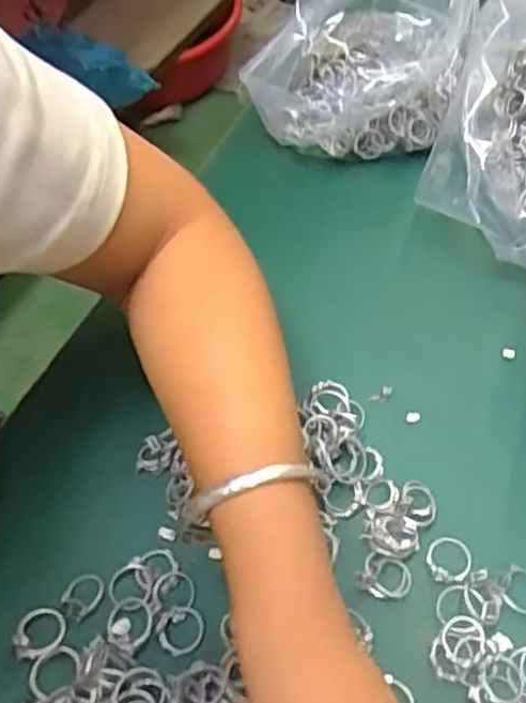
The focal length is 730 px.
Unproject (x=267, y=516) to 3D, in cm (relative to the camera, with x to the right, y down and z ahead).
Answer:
(0.2, 6.0, 27.9)

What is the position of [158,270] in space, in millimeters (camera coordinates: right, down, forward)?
(-46, -36, 327)

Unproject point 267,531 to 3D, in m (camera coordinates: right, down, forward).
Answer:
(0.002, 0.065, 0.275)

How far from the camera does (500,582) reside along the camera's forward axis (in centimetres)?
35.3

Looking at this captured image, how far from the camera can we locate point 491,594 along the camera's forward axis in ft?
1.15

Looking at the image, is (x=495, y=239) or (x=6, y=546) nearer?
(x=6, y=546)

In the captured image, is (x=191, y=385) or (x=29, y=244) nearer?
(x=29, y=244)

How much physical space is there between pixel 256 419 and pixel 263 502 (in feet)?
0.15

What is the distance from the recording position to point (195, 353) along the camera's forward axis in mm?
325

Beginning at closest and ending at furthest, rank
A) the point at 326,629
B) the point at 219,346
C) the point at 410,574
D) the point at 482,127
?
1. the point at 326,629
2. the point at 219,346
3. the point at 410,574
4. the point at 482,127

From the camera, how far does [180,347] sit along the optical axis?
1.069 feet

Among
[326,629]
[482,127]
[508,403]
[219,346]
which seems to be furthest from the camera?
[482,127]

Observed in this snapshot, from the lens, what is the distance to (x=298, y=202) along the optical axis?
518 millimetres

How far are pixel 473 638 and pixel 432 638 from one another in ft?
0.06

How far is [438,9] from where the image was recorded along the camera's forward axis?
0.47 meters

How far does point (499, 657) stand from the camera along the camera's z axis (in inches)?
13.32

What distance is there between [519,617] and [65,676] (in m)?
0.21

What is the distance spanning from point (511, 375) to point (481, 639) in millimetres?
150

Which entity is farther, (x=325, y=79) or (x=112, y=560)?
(x=325, y=79)

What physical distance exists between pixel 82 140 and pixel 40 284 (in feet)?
3.73

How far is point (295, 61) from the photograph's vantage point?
1.635ft

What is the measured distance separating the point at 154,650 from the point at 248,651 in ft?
0.35

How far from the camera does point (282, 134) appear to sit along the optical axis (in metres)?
0.51
